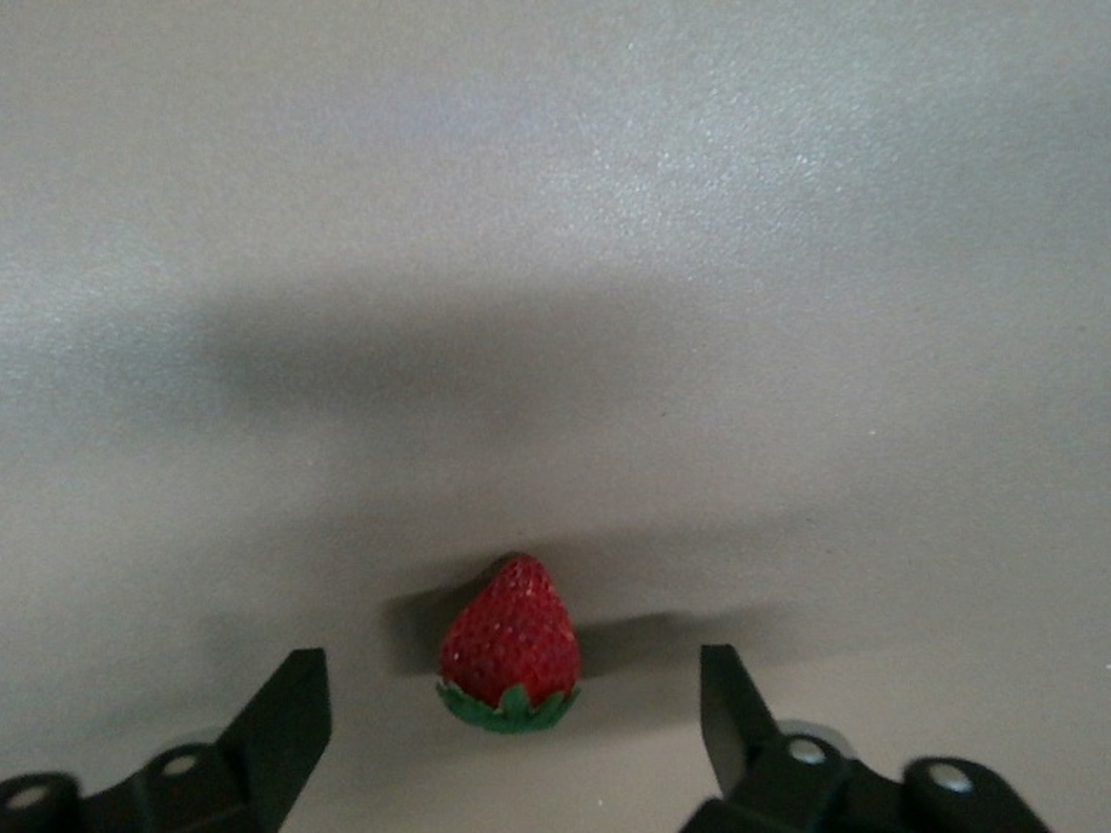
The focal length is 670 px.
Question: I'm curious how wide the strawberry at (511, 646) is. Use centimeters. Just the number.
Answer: 3.0

